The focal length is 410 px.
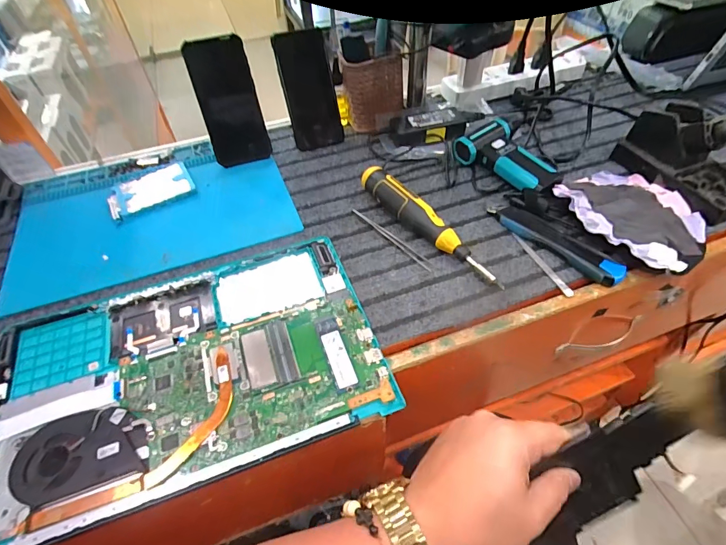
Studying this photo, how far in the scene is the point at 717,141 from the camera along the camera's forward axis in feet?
1.591

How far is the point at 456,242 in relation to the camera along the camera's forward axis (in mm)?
460

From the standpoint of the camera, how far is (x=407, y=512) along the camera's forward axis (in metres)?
0.278

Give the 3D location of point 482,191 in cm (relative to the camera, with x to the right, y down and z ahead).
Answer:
(16.2, -10.9, 55.1)

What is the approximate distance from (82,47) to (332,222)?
1123 millimetres

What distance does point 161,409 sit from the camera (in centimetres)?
36.5

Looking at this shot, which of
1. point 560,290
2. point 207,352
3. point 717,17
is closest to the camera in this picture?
point 207,352

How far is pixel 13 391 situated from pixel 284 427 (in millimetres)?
275

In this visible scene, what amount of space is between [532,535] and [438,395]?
0.237m

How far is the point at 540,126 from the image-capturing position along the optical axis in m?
0.656

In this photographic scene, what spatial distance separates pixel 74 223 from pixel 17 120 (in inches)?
7.47

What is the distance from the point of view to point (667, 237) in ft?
1.493

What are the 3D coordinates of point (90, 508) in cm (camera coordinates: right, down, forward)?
(-21.3, 18.5, 31.9)

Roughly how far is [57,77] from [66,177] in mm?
604

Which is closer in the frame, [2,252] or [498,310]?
[498,310]

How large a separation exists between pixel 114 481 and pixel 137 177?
1.398 feet

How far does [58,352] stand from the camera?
0.420 m

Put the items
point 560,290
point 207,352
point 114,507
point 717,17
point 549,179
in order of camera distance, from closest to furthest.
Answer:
1. point 114,507
2. point 207,352
3. point 560,290
4. point 549,179
5. point 717,17

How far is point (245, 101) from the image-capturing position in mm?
586

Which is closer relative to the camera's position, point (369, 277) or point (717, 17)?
point (369, 277)

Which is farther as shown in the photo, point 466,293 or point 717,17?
point 717,17

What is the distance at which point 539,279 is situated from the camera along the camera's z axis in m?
0.448

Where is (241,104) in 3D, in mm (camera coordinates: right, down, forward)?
(-175, -241, 586)
